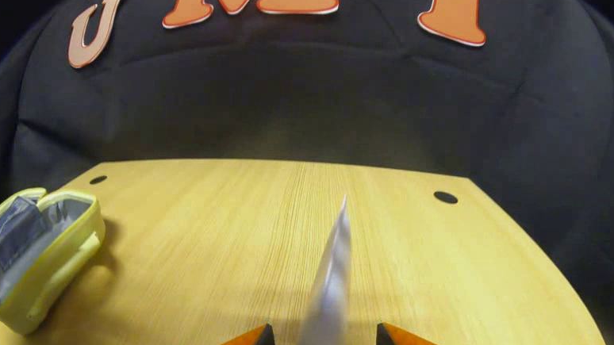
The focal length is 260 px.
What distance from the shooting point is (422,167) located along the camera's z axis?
58.9 centimetres

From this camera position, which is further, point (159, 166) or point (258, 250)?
point (159, 166)

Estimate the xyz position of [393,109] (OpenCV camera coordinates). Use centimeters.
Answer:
(18.2, -16.0, 51.5)

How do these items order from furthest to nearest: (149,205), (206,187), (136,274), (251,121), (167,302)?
(251,121) → (206,187) → (149,205) → (136,274) → (167,302)

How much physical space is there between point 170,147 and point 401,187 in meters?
0.566

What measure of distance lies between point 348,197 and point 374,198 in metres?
0.048

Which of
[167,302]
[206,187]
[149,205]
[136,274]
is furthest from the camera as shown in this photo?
[206,187]

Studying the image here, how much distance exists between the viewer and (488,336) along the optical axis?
16.3 centimetres

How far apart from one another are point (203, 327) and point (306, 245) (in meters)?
0.185

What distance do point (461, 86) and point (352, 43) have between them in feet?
0.842

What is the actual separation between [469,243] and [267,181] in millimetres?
396

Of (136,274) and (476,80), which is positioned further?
(476,80)

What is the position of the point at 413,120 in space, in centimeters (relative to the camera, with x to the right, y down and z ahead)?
(23.1, -14.1, 52.3)

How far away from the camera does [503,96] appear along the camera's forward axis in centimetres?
45.5

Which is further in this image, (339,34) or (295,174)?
(295,174)

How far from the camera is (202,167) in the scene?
1.882 feet

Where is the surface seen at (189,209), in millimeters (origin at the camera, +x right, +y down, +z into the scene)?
(-206, 65, 407)

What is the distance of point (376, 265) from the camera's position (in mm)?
293

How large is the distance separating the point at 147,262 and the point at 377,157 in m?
0.520

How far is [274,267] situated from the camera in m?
0.288

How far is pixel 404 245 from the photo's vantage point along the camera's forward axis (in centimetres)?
33.2

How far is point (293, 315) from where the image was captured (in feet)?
0.707

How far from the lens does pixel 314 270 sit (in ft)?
0.935
